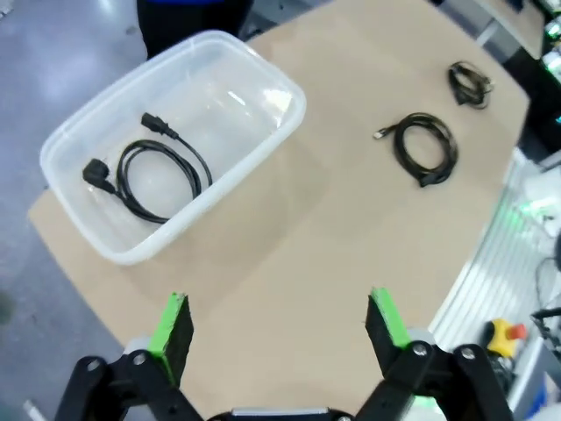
The picture puts the surface at x=150, y=161 at a depth of 0.45 m.
Between the surface at x=210, y=67 and the surface at x=96, y=184, the one closer to the camera is the surface at x=96, y=184.
Between the surface at x=111, y=124 and the surface at x=391, y=291, the more distant from the lens is the surface at x=391, y=291.
The estimated depth of the surface at x=23, y=217 from the camera is 1.18 m.
Straight-line distance, the surface at x=150, y=161 to the surface at x=391, y=291: 0.43 m.
The 3D distance between the surface at x=210, y=67 and the surface at x=23, y=217 comes to 1.36 m.
